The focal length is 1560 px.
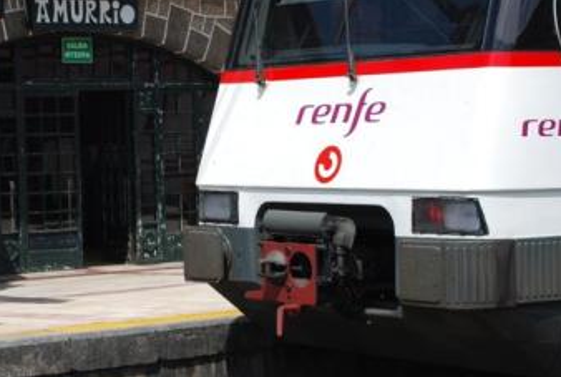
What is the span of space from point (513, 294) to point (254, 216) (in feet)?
5.77

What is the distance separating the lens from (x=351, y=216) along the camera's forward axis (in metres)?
8.53

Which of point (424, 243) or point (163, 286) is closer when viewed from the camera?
point (424, 243)

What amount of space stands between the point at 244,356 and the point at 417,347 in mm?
2588

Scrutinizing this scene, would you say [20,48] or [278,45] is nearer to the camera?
[278,45]

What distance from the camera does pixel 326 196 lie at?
849 centimetres

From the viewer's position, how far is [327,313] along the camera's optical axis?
8.89m

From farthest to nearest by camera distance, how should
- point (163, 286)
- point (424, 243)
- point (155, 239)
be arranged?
point (155, 239) → point (163, 286) → point (424, 243)

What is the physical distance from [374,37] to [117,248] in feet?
33.8

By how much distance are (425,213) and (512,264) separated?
51cm

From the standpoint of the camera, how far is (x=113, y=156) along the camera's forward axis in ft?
60.2

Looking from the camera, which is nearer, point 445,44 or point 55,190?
point 445,44

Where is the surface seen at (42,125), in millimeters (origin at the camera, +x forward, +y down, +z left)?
(17244, -700, 2649)

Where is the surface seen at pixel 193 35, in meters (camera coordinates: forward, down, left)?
(17.90, -1.76, 1.00)

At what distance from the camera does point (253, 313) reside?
950cm

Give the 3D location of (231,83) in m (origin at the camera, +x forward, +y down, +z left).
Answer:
(9.40, -0.63, 0.30)

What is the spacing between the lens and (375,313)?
8480mm

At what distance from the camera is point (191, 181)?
18.5 m

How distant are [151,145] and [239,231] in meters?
9.21

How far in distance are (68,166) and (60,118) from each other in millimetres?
548

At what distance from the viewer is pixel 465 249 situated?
25.3ft

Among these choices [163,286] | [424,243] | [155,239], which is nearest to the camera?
[424,243]

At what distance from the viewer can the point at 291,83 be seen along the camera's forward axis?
29.4 feet
